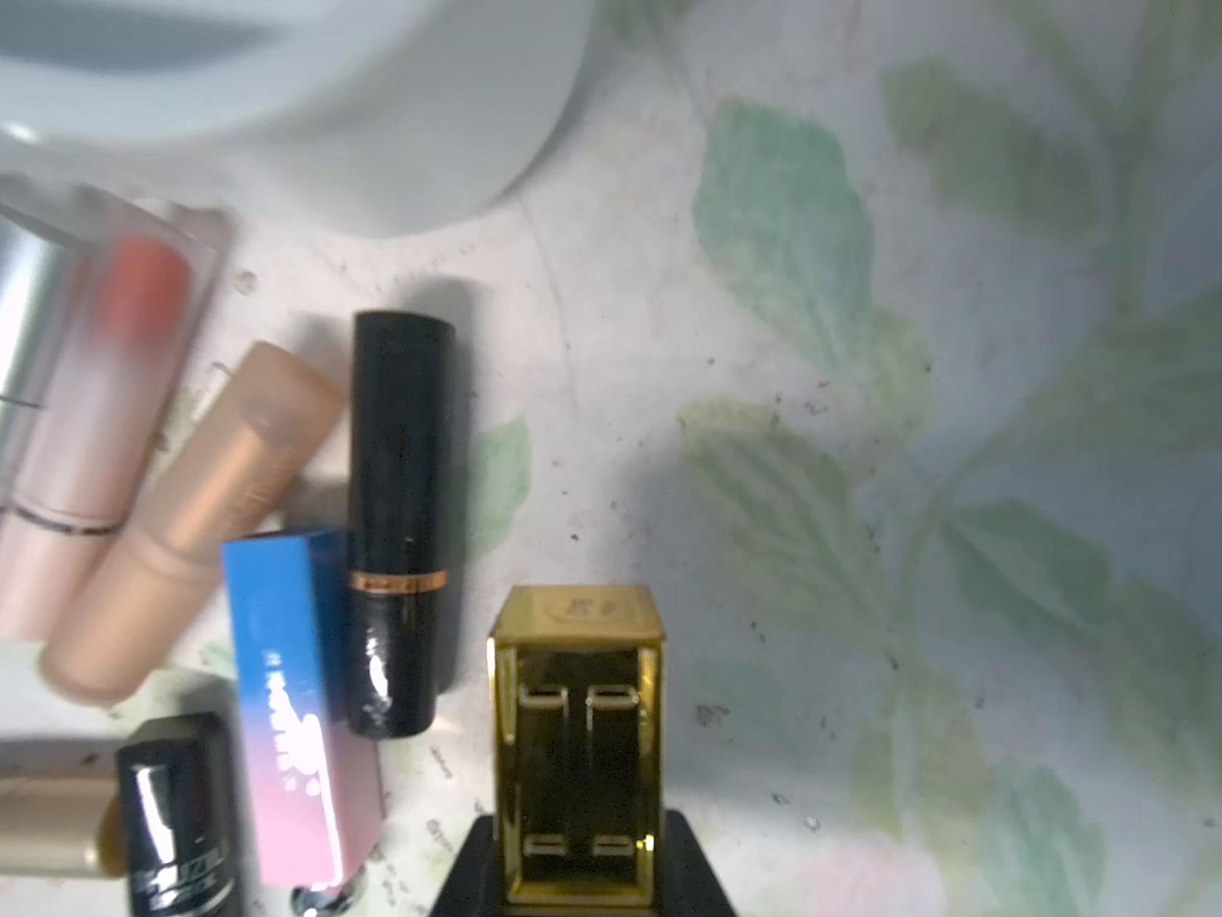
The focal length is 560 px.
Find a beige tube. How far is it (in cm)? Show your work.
Position in the image: (272, 417)
Edge pixels: (67, 697), (306, 366)
Apparent size = √((306 − 67)² + (697 − 366)²) = 408 px
Physical size ≈ 8.8 cm
Depth = focal length × physical size ÷ apparent size = 560 × 8.8 ÷ 408 = 12.1 cm
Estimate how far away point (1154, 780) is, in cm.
11.5
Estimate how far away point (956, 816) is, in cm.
12.1
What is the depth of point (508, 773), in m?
0.07
